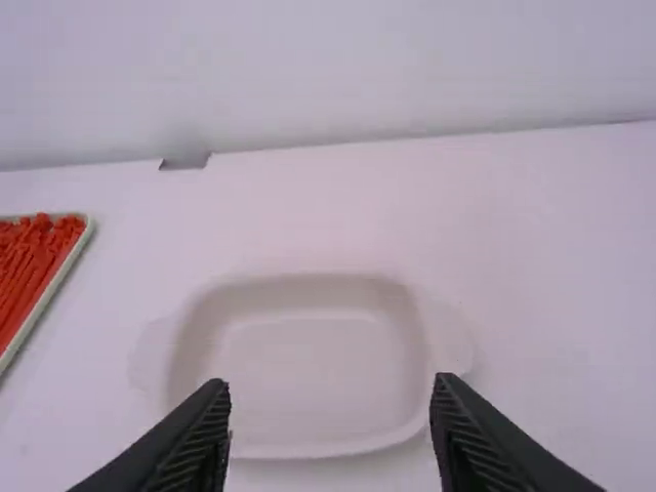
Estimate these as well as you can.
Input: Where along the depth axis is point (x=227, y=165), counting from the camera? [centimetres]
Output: 52.3 cm.
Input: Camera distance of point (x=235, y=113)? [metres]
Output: 0.526 m.
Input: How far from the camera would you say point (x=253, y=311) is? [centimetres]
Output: 34.6 cm.
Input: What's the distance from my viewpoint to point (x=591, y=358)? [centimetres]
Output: 29.6 cm.
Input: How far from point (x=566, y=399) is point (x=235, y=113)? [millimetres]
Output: 475 mm.
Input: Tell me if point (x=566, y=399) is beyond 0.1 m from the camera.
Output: Yes.
